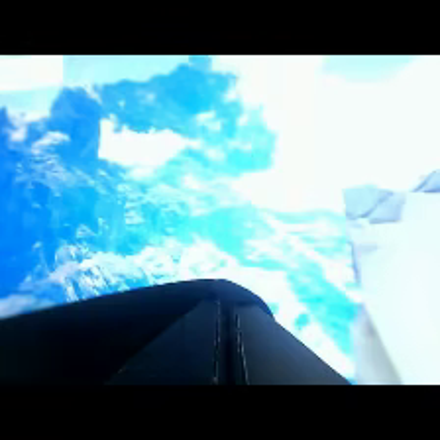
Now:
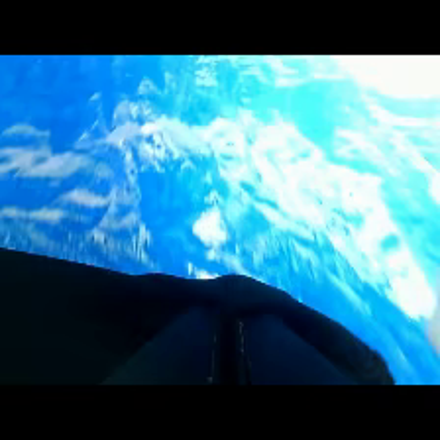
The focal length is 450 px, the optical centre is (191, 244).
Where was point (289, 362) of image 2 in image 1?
on the gripper
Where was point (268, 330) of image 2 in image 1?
on the gripper
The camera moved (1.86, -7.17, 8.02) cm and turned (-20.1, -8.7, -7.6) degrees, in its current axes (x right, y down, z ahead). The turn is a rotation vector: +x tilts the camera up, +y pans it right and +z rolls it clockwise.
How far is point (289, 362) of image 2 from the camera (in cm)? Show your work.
In image 1: it moves with the camera, so can't triangulate
Depth by eye ≈ 11.3 cm
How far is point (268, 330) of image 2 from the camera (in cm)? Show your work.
In image 1: it moves with the camera, so can't triangulate
Depth by eye ≈ 13.4 cm
